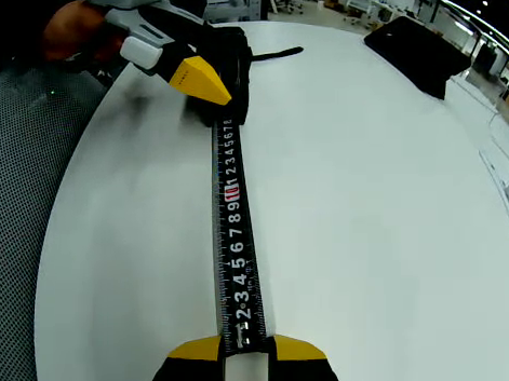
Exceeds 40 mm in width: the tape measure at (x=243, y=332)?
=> nope
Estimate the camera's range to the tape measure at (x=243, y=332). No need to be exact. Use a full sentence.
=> The tape measure at (x=243, y=332) appears at a camera distance of 4 in.
